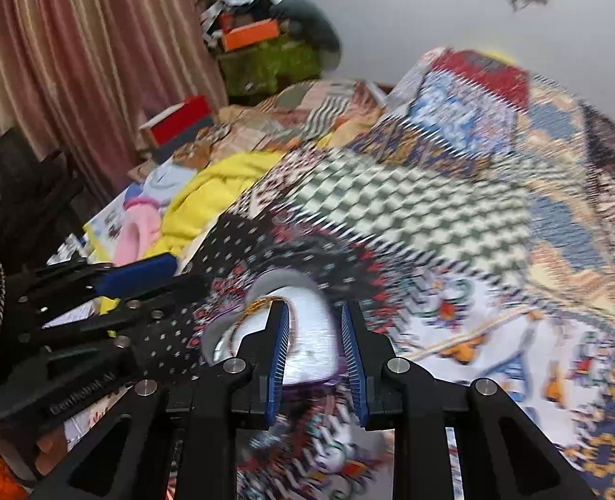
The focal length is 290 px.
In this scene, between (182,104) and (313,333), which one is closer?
(313,333)

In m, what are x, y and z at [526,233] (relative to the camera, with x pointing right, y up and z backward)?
(0.204, 0.013, -0.214)

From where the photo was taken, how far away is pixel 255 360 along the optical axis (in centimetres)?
8.1

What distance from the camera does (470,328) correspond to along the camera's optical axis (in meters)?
0.19

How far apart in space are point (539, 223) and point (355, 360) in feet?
0.88

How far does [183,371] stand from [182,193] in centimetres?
32.0

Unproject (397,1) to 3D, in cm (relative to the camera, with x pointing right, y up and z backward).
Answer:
(43.4, 120.1, -96.6)

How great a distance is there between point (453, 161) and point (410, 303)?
316 mm

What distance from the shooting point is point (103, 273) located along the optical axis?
0.471 feet

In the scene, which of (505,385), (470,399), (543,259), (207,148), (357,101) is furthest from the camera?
(357,101)

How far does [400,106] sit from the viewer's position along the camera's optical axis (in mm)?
487

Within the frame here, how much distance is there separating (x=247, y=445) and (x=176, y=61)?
5.966 feet

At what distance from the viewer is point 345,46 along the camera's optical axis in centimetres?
134.5

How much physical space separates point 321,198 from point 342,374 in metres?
0.18

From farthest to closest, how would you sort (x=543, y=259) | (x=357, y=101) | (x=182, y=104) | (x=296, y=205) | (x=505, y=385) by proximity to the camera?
1. (x=182, y=104)
2. (x=357, y=101)
3. (x=296, y=205)
4. (x=543, y=259)
5. (x=505, y=385)

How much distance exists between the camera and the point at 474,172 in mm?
362

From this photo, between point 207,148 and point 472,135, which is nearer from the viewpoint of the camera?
point 472,135

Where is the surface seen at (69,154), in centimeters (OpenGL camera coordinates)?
(-120.7, 46.8, -103.7)

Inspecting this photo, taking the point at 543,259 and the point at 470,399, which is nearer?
the point at 470,399

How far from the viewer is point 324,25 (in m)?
1.20

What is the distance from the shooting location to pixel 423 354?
0.19 meters

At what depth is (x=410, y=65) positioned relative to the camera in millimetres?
1224

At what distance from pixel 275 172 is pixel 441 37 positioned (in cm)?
128.7
